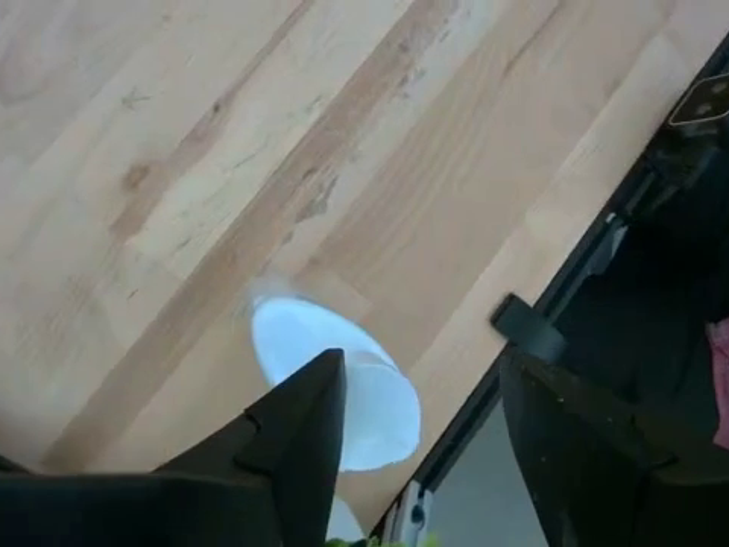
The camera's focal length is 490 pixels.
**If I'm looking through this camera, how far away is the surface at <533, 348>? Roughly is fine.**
From the viewpoint of this photo, the surface at <533, 348> is 13 inches away.

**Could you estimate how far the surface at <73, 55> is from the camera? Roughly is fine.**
The range from the camera to the surface at <73, 55> is 10 inches.

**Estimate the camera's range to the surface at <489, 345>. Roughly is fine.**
In this image, the depth of the surface at <489, 345> is roughly 13 inches.

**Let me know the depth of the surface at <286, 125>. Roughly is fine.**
The range from the camera to the surface at <286, 125> is 11 inches.

